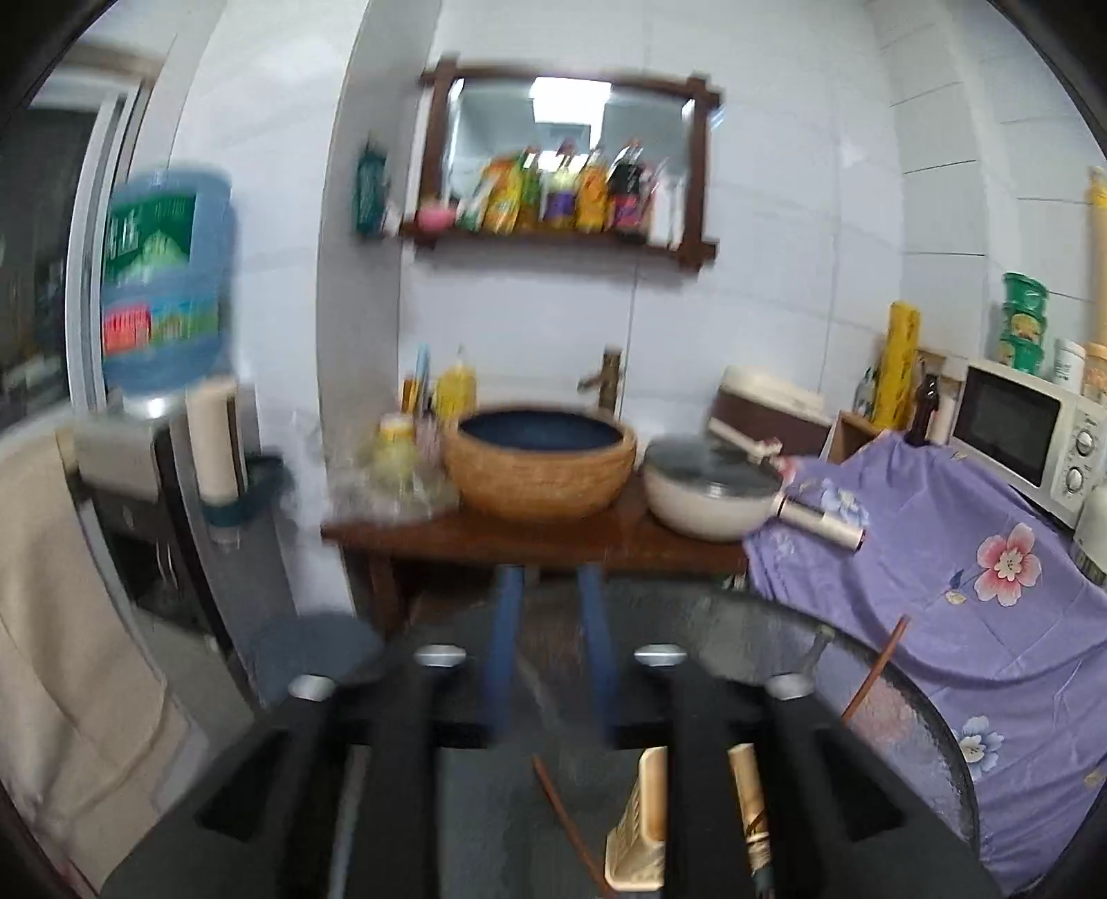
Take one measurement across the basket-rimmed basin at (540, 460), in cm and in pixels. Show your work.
Real span ≈ 35.8 cm
Edge pixels: (442, 458), (633, 467)
Span in pixels = √((633 - 442)² + (467 - 458)²) = 191 px
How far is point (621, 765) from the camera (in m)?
0.341
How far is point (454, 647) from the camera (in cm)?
7.7
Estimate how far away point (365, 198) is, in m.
0.639
